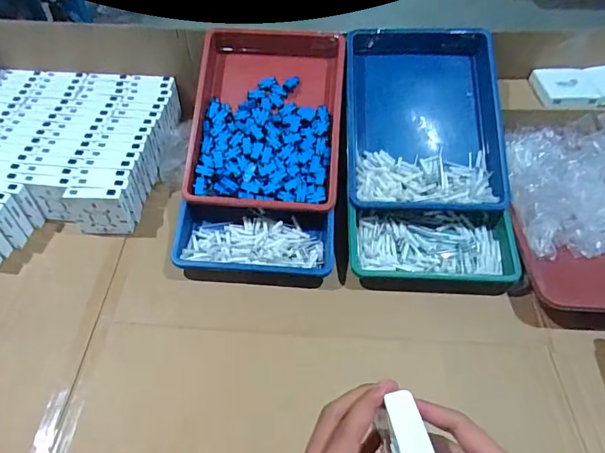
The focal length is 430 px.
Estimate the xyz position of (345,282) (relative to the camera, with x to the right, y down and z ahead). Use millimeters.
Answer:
(62, 82, 645)

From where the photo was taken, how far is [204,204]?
0.661 meters

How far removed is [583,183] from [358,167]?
1.099 feet

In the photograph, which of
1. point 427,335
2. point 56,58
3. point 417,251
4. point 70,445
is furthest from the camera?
point 56,58

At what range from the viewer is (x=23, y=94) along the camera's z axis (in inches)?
30.49

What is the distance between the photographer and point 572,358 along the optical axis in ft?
1.932

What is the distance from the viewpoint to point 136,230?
2.271ft

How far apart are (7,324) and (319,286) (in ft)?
1.479

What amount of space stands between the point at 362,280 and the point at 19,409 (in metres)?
0.480

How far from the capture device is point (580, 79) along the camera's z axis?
2.505ft

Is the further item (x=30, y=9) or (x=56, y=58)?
(x=30, y=9)

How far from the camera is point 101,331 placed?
22.86 inches

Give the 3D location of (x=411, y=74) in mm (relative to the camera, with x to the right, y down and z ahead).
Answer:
(185, -259, 754)

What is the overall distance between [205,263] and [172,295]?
0.217 feet

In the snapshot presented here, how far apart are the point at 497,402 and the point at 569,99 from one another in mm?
512

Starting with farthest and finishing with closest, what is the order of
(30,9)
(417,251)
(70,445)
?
(30,9)
(417,251)
(70,445)

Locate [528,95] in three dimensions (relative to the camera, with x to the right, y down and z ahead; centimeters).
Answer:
(38.5, -22.5, 77.4)

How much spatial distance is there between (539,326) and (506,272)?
8.1 cm

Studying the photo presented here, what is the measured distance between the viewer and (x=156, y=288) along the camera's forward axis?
623mm

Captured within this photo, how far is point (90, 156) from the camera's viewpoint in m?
0.679

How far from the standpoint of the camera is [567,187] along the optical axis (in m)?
0.680

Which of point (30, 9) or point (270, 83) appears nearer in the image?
point (270, 83)

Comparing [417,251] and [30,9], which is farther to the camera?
[30,9]
